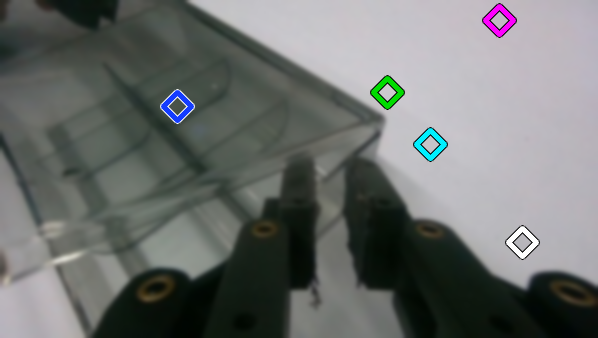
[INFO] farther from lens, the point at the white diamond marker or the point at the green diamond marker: the point at the green diamond marker
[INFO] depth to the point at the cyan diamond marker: 18.1 centimetres
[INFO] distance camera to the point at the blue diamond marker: 20.6 centimetres
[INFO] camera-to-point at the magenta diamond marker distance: 25.6 centimetres
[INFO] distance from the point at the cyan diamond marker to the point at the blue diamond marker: 16.5 centimetres
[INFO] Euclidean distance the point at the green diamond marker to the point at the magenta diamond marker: 13.9 centimetres
